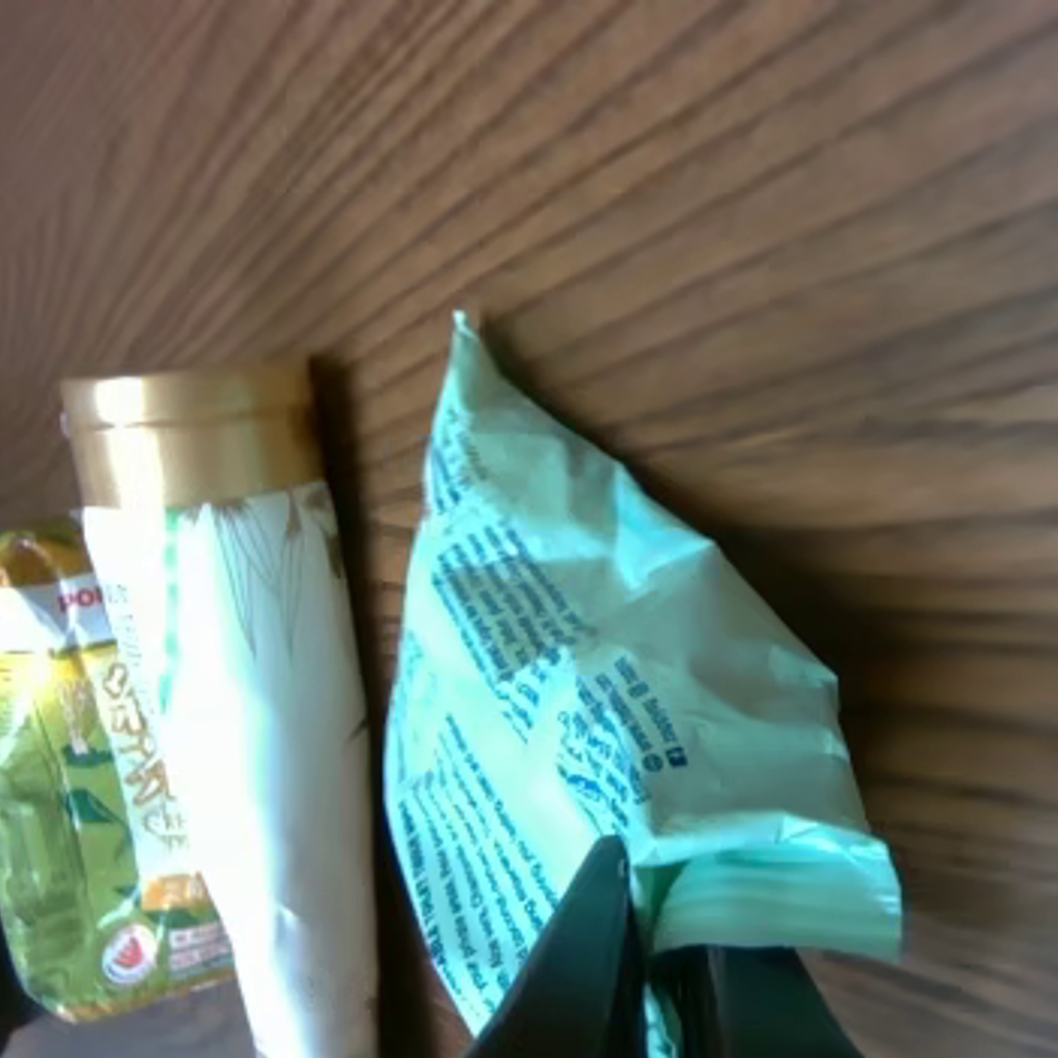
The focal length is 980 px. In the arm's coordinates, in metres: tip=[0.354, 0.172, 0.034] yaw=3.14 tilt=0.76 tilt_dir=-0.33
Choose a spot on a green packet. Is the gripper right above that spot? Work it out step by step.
Green packet: at (113, 929)
Spot straight below the gripper: (898, 753)
Gap right in the image ≈ -0.212 m
Gap up in the image ≈ -0.104 m
Image right, in the arm's axes = (cos(yaw), sin(yaw)) = (cos(3.14), sin(3.14)) = (-1.000, 0.002)
Image up, in the arm's axes = (-sin(yaw), cos(yaw)) = (-0.002, -1.000)
Move = gap right * image right + gap up * image up = -0.212 * (-1.000, 0.002) + (-0.104) * (-0.002, -1.000) = (0.212, 0.104) m
Goal = tip + move = (0.354, 0.172) + (0.212, 0.104) = (0.566, 0.276) m
Distance to move = sqrt(0.212^2 + 0.104^2) = 0.236 m
Lined up (within 0.02 m)? 0.236 >= 0.02, so no
